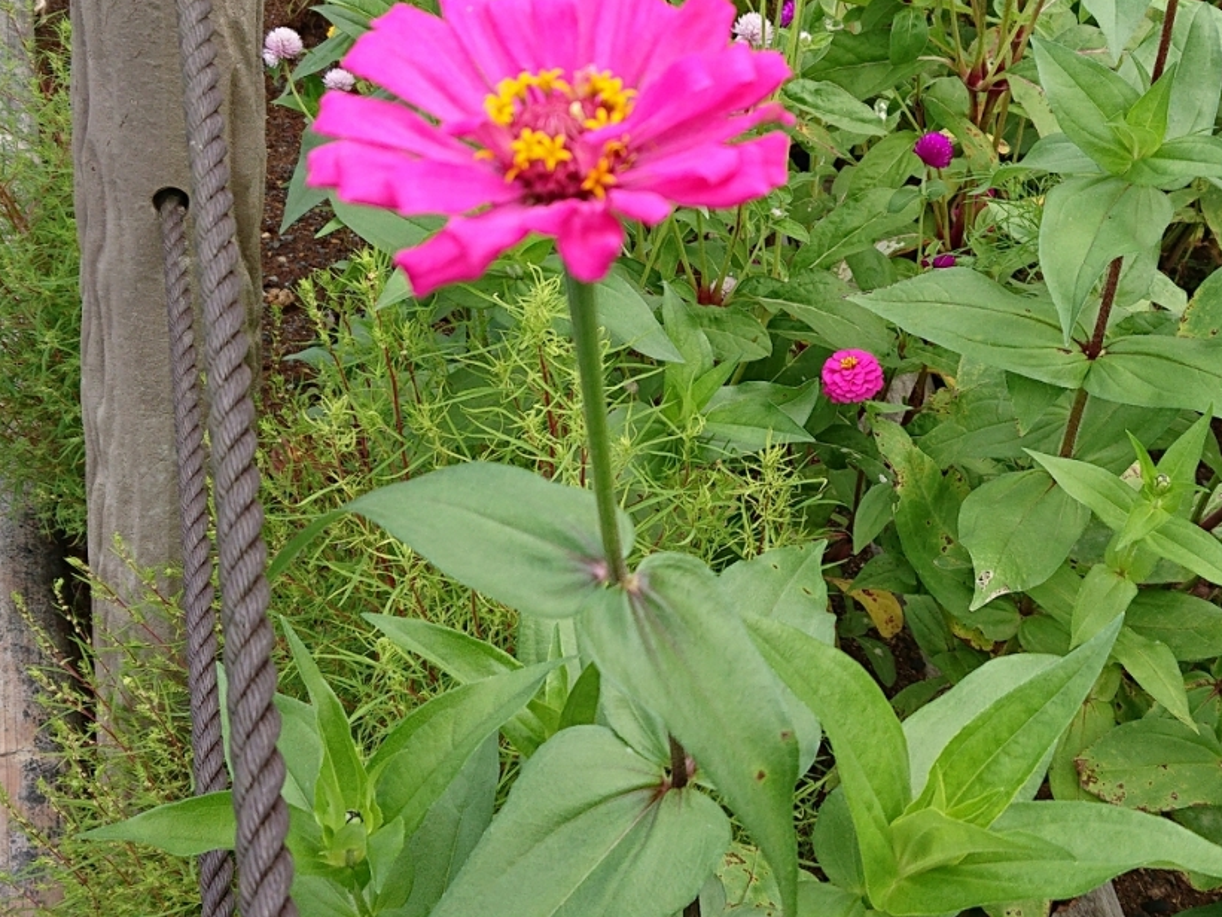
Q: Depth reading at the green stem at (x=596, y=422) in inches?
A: 15.0 inches
